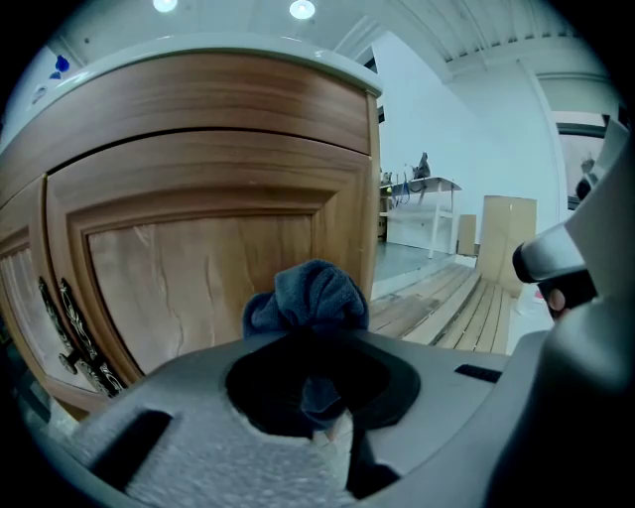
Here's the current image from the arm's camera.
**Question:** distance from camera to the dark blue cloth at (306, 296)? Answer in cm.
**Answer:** Roughly 10.1 centimetres.

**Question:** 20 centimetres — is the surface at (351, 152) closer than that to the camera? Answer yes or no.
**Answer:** Yes

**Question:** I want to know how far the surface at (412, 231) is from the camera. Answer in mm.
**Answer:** Looks like 1879 millimetres.

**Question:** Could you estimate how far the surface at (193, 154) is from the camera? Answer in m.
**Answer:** The surface at (193, 154) sits about 0.061 metres away.

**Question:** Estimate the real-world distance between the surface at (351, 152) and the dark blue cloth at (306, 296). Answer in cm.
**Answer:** Around 11.4 centimetres.

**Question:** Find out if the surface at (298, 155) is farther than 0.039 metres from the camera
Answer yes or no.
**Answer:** Yes

